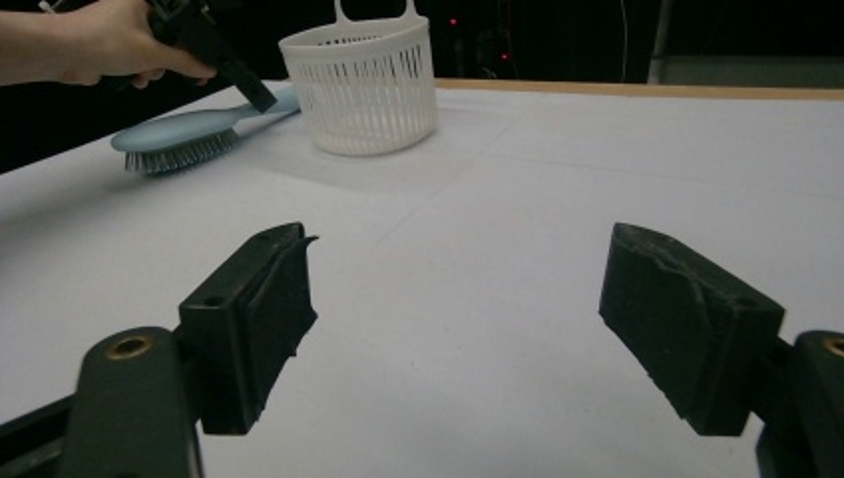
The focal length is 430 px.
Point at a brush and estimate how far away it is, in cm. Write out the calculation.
Location: (186, 136)
Edge pixels: (201, 110), (212, 157)
Size in pixels = √((212 − 201)² + (157 − 110)²) = 48 px
Actual size ≈ 4.5 cm
Distance = focal length × actual size ÷ size in pixels = 430 × 4.5 ÷ 48 = 40.3 cm
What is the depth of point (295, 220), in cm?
30.6
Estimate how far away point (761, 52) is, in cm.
129.5
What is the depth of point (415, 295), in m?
0.222
